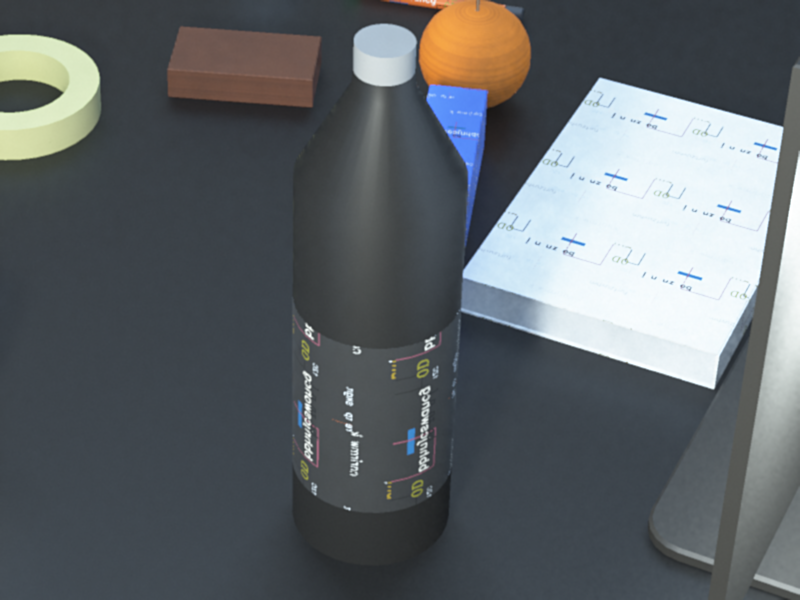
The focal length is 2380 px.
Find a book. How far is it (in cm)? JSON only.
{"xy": [636, 234], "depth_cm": 149.8}
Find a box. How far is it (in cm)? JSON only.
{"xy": [245, 66], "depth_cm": 163.9}
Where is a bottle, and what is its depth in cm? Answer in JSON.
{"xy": [376, 313], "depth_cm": 119.1}
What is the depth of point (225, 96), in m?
1.644
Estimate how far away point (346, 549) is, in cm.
129.8
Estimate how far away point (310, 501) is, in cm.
129.3
